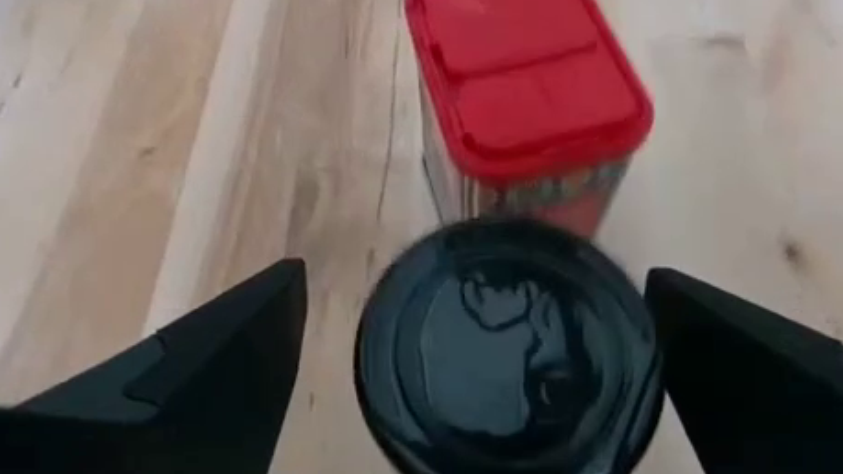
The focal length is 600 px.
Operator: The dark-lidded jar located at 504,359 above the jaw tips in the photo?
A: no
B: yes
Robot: A
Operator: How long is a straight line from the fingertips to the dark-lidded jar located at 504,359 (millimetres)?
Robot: 27 millimeters
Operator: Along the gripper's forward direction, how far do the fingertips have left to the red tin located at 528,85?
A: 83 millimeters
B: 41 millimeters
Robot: B
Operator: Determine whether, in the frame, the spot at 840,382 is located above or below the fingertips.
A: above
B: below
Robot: B
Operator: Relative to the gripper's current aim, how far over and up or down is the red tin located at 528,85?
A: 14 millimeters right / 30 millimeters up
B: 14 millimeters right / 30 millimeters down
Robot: A
